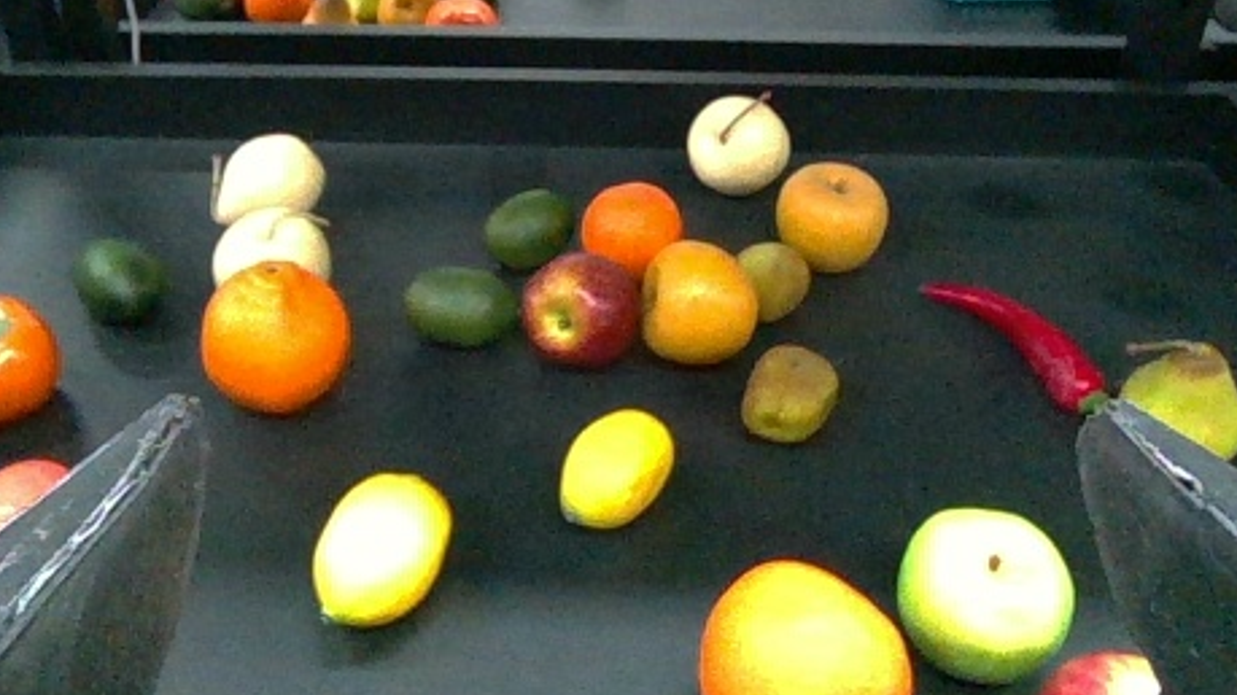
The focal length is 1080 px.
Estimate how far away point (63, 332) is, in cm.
79.3
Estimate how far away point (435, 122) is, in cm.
103.7
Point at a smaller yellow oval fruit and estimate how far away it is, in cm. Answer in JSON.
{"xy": [615, 464], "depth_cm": 62.5}
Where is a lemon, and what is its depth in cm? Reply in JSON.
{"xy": [381, 550], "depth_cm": 56.4}
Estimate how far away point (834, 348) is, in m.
0.778
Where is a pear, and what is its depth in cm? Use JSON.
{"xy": [1187, 397], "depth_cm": 64.4}
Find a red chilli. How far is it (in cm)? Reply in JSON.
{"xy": [1057, 354], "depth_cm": 73.7}
